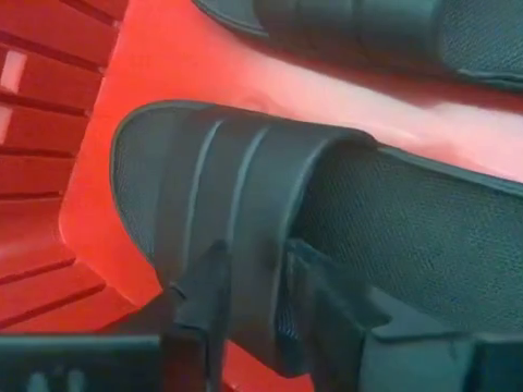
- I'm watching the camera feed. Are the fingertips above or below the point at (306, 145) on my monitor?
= Below
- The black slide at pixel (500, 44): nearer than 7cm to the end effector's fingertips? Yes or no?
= No
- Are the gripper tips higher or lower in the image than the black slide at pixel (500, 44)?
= Lower
